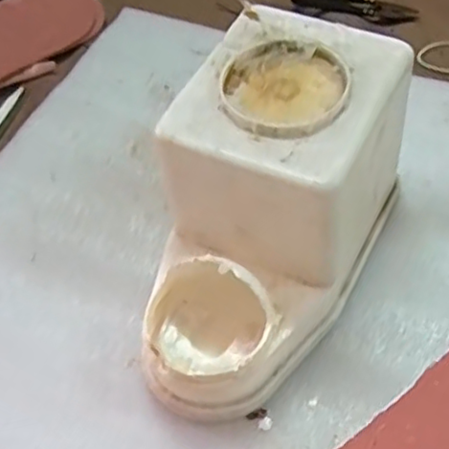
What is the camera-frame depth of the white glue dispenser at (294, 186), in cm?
34.2
